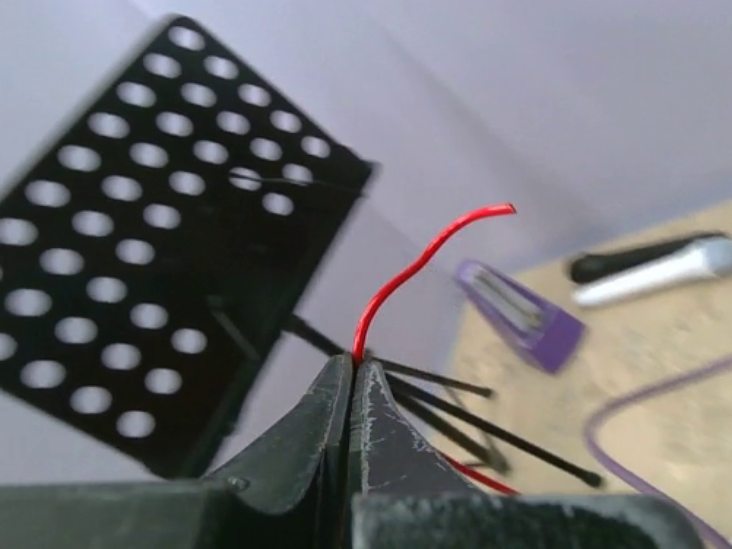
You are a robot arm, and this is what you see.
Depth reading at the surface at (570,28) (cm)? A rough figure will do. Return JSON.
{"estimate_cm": 71}
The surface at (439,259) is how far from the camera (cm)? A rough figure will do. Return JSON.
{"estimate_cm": 116}
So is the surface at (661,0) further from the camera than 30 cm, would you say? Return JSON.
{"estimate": true}
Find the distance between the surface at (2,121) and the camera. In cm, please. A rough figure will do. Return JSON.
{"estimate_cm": 75}
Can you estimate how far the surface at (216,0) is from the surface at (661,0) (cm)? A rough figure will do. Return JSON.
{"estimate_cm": 62}
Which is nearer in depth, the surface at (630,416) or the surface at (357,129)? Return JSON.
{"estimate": "surface at (630,416)"}
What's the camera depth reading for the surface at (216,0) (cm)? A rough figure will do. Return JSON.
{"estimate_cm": 87}
